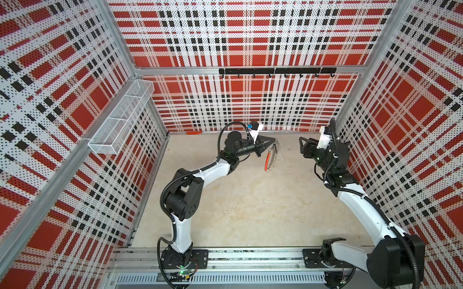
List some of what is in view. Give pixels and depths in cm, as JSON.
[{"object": "white wire mesh basket", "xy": [110, 137], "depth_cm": 70.3}, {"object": "black hook rail", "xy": [285, 71], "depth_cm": 90.4}]
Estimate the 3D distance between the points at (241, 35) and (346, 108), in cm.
75.4
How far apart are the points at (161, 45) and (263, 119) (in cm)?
73.1
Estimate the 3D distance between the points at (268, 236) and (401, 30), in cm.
106.1
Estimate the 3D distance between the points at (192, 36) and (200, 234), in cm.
92.1
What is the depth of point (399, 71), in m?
0.749
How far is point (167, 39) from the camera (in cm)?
82.5
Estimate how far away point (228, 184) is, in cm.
98.5
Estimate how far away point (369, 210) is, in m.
0.474
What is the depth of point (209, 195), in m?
0.944
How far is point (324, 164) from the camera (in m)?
0.648
